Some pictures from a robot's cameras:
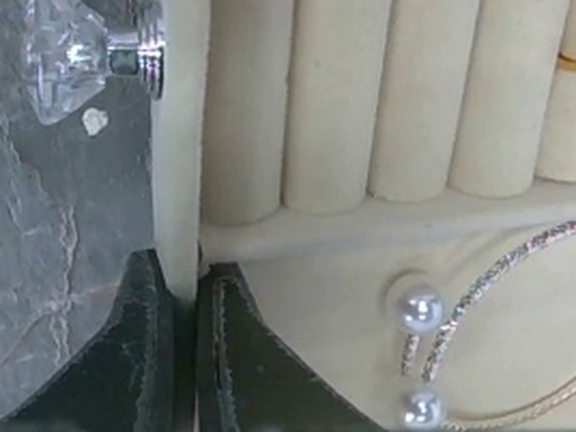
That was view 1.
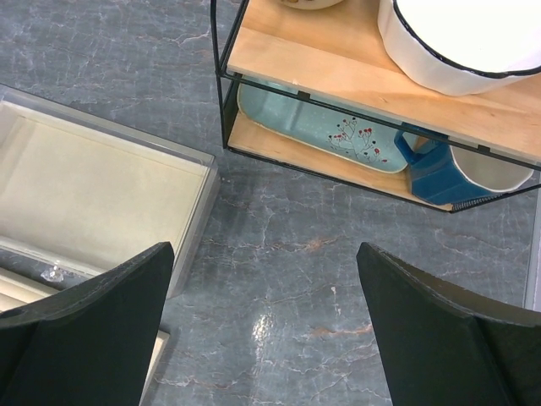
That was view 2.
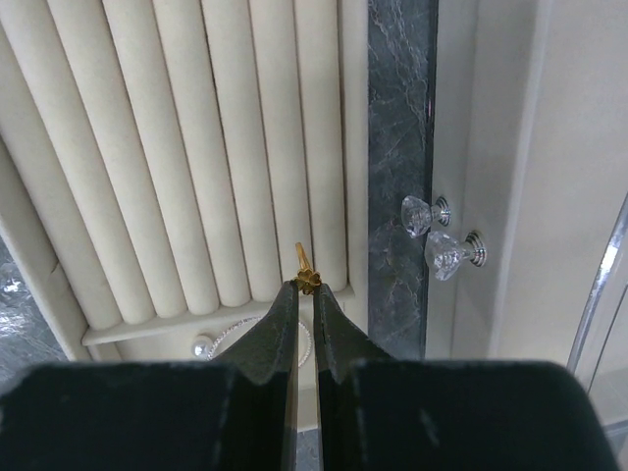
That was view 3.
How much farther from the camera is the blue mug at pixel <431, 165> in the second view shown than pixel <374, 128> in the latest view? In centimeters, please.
16
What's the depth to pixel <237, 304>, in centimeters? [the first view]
12
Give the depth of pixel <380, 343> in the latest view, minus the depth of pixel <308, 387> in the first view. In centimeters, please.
14
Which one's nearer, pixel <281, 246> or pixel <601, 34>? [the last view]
pixel <601, 34>
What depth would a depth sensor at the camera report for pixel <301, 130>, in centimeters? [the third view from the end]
18
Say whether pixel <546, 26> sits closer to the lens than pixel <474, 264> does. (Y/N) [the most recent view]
Y
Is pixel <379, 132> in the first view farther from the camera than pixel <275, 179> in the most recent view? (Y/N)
Y
